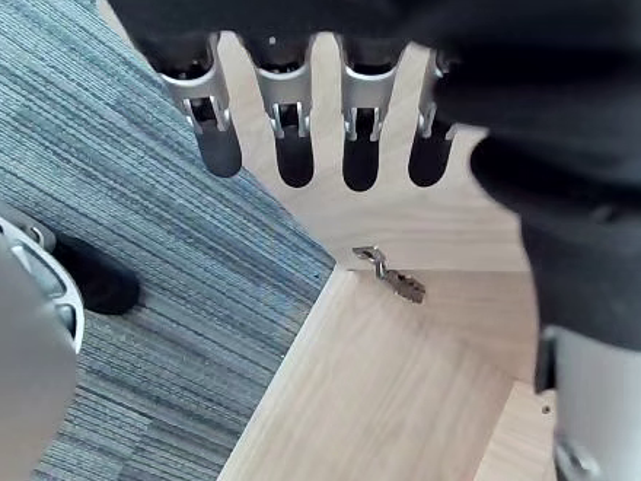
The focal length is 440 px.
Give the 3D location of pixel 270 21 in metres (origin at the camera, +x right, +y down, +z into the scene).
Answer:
(-0.007, -0.032, 0.066)

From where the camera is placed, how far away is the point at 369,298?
600 millimetres

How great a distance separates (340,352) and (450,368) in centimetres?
18.3

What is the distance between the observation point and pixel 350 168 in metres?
0.17

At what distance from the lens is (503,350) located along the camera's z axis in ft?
1.81

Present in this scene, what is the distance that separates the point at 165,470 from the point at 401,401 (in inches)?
12.74

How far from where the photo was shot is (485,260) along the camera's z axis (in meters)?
0.34

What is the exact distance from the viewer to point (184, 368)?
0.58 m

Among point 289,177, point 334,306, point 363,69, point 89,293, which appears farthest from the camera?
point 334,306

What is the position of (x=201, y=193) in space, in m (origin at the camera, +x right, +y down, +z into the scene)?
(-0.156, -0.062, 0.602)

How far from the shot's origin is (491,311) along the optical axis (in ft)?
1.46

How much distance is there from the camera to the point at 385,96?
0.14m

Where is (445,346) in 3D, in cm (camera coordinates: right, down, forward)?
(18.6, 15.7, 63.9)

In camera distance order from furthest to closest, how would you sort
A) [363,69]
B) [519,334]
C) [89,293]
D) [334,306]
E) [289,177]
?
[334,306]
[89,293]
[519,334]
[289,177]
[363,69]

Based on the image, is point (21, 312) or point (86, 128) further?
point (86, 128)

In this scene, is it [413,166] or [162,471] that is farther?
[162,471]

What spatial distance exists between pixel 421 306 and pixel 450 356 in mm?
114

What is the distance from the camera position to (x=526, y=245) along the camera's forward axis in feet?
0.18

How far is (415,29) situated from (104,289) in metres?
0.56

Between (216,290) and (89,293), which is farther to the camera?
(216,290)

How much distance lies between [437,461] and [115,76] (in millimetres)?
678

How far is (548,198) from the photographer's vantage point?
0.05 meters

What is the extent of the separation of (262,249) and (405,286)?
21.7cm
